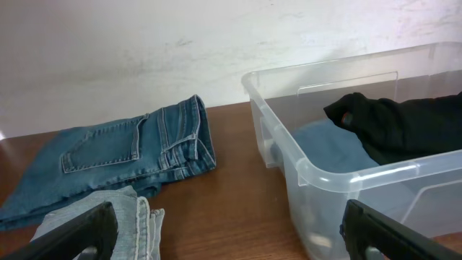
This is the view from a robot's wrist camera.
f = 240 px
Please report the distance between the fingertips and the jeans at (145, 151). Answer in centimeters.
Around 32.7 centimeters.
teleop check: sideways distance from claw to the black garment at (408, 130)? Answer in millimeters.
Right by 250 millimeters.
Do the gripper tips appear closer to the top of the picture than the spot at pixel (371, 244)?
Yes.
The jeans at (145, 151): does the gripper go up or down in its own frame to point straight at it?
Down.
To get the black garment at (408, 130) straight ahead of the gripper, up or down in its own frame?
Down.
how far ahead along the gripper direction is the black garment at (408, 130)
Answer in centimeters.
Around 22.6 centimeters.
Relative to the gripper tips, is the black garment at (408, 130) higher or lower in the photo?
Higher.
